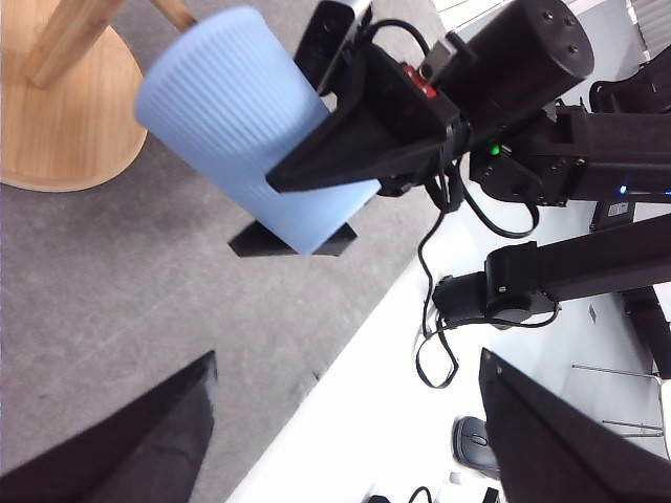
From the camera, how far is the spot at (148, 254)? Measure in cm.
It's about 35.4 centimeters away.

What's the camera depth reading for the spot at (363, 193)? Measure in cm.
Around 21.7 centimeters.

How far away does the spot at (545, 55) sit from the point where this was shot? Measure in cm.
Looks like 21.3 centimeters.

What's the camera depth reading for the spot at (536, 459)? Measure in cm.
I'd estimate 9.3 centimeters.

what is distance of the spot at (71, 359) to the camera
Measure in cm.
The depth is 30.2 centimeters.

